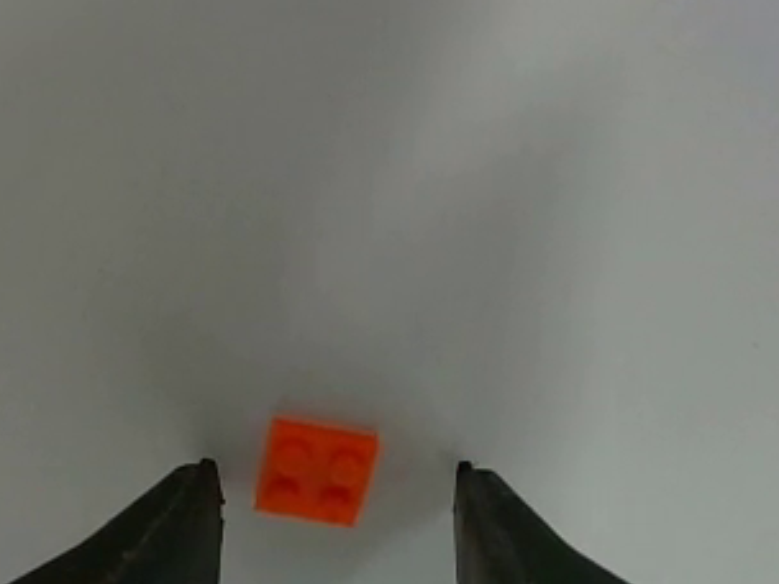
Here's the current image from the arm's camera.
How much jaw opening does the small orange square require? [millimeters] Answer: That'd be about 16 millimeters.
